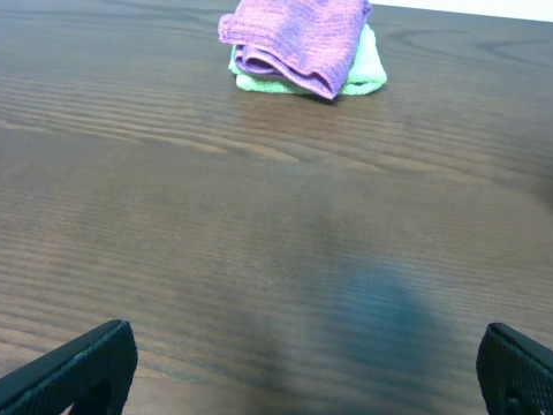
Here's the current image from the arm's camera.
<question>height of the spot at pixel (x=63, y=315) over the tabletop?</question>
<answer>0.0 cm</answer>
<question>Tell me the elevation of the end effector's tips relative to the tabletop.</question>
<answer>11.9 cm</answer>
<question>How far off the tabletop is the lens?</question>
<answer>21.4 cm</answer>
